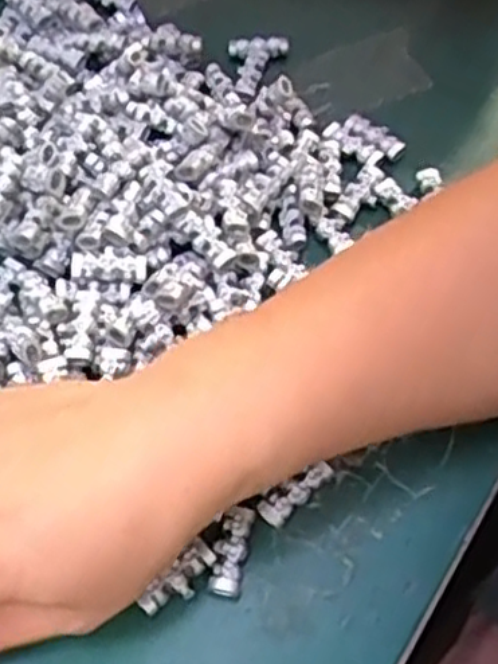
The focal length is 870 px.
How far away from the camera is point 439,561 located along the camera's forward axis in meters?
0.31

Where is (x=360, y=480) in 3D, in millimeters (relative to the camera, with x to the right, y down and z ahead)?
(40, 54, 323)

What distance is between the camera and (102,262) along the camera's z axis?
34.0cm

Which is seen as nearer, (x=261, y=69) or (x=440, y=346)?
(x=440, y=346)

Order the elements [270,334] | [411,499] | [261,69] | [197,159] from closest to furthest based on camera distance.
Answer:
1. [270,334]
2. [411,499]
3. [197,159]
4. [261,69]

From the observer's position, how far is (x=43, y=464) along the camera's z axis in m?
0.25

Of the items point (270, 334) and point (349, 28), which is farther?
point (349, 28)

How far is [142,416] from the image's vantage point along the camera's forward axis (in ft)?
0.85

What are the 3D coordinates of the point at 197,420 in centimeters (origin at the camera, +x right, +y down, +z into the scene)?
(-1.5, 2.6, 26.0)

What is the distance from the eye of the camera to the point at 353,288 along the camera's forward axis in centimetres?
28.7

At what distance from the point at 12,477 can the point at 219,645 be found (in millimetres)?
95

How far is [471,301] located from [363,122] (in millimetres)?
144

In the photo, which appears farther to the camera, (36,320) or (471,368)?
(36,320)

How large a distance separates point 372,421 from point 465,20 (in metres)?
0.26

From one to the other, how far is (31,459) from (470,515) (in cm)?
15.9

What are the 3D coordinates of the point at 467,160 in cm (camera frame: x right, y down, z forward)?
(10.0, -7.9, 39.9)

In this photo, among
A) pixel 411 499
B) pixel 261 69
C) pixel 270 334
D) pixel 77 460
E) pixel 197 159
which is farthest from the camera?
pixel 261 69

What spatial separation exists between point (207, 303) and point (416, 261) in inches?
3.46

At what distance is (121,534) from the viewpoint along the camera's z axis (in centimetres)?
25.2

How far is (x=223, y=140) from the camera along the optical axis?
381 mm

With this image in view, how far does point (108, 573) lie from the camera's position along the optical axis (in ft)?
0.83

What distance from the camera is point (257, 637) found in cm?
29.5

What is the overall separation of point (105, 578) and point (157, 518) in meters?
0.02
